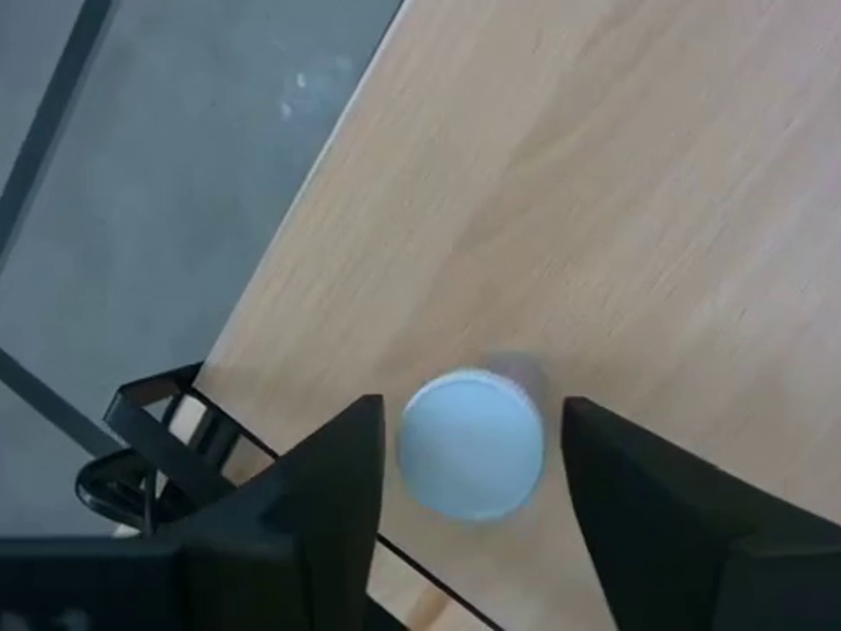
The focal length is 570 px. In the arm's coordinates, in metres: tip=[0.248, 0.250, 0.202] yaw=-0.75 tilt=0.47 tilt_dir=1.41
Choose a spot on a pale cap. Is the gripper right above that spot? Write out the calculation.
Pale cap: at (470, 446)
Spot straight below the gripper: (476, 419)
Error right in the picture ≈ 0.001 m
Error up in the picture ≈ -0.003 m
Picture right, in the arm's axes = (cos(yaw), sin(yaw)) = (cos(-0.75), sin(-0.75)) = (0.732, -0.682)
Picture up, in the arm's axes = (-sin(yaw), cos(yaw)) = (0.682, 0.732)
Move = error right × picture right + error up × picture up = 0.001 × (0.732, -0.682) + (-0.003) × (0.682, 0.732) = (-0.001, -0.003) m
Target = tip + move = (0.248, 0.250) + (-0.001, -0.003) = (0.247, 0.247) m
Length of the move = √((-0.001)² + (-0.003)²) = 0.003 m
Lined up (within 0.02 m)? 0.003 < 0.02, so yes
